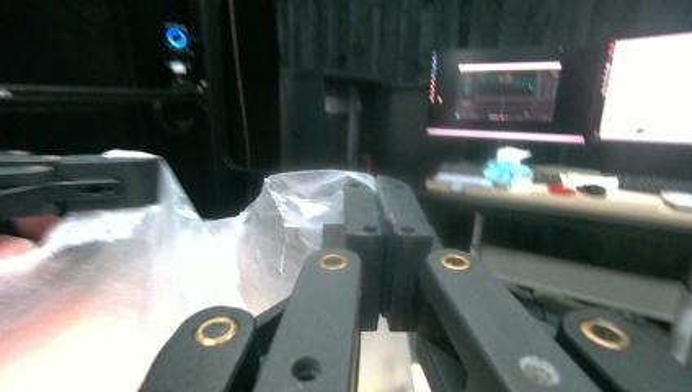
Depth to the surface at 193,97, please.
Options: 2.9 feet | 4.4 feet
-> 4.4 feet
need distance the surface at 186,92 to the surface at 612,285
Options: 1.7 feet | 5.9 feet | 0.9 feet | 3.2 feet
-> 5.9 feet
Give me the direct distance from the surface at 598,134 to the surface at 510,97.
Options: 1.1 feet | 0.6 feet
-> 1.1 feet
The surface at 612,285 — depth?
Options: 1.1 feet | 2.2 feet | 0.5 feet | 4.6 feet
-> 4.6 feet
